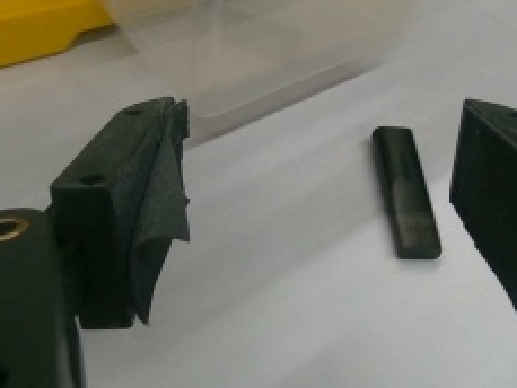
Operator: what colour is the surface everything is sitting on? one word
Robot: White
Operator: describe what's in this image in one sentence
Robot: A small black bar lies on a white surface between two dark gripper jaws, with a clear plastic container and something yellow in the background.
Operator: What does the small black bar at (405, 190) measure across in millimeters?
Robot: 18
